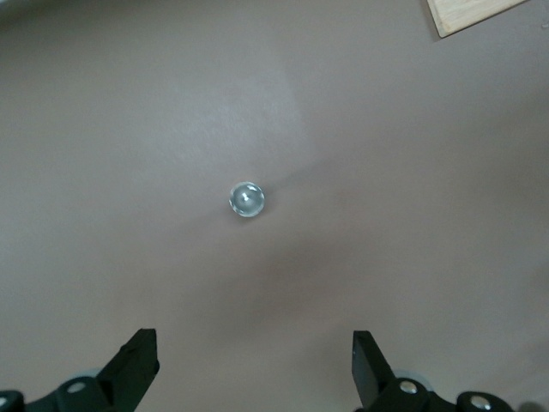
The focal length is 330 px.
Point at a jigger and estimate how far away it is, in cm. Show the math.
Location: (247, 200)
Edge pixels: (247, 181), (247, 217)
Span in pixels = 217 − 181 = 36 px
True span ≈ 6.2 cm
Distance from the camera = focal length × true span / span in pixels = 330 × 6.2 / 36 = 56.8 cm
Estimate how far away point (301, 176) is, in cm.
58.2
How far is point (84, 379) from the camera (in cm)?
10.7
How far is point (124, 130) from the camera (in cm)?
54.1
